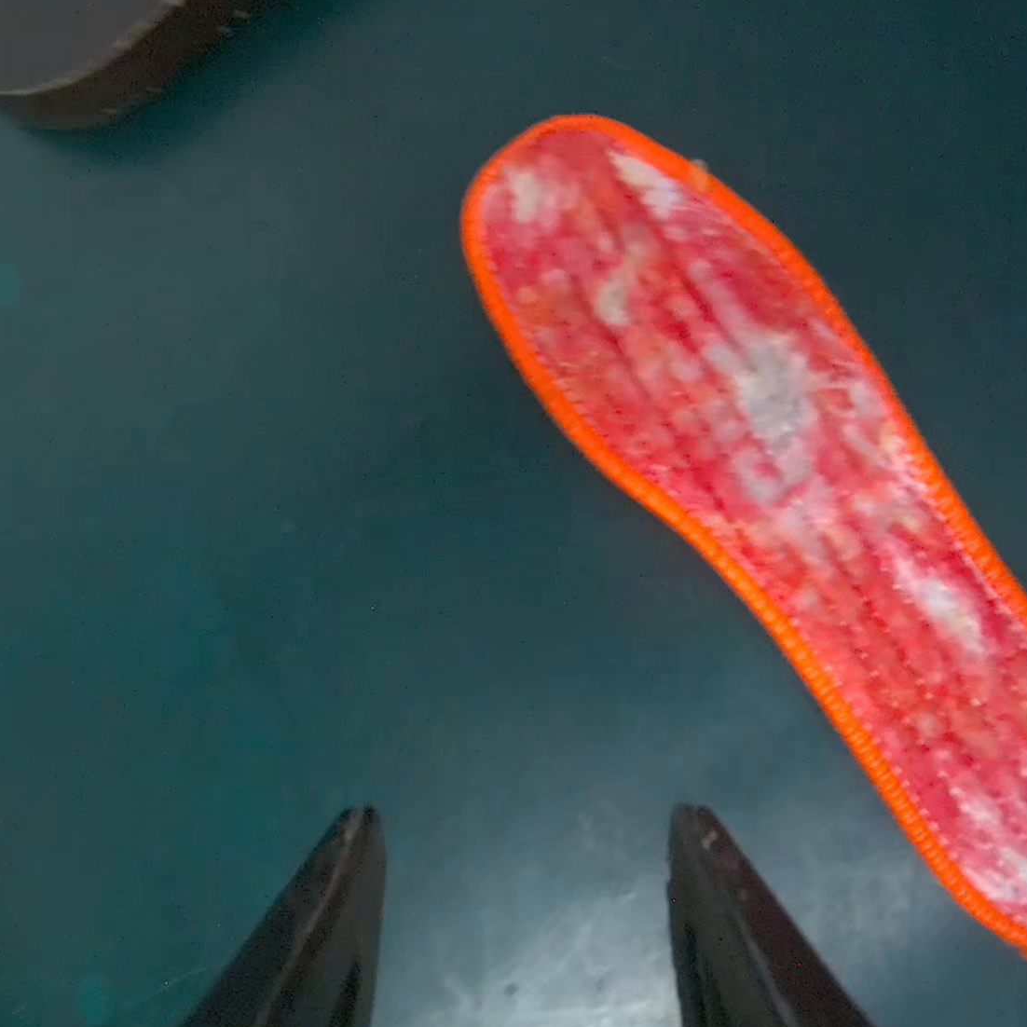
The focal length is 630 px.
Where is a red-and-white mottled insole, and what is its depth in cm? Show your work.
Pixel: (678, 336)
Edge pixels: (747, 601), (927, 450)
Size in pixels = sqrt((927 - 747)**2 + (601 - 450)**2) = 235 px
Actual size ~ 5.9 cm
Distance from the camera = focal length * actual size / size in pixels = 630 * 5.9 / 235 = 15.8 cm
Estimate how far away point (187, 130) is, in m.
0.204
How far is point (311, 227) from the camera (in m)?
0.197
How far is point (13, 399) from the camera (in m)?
0.210
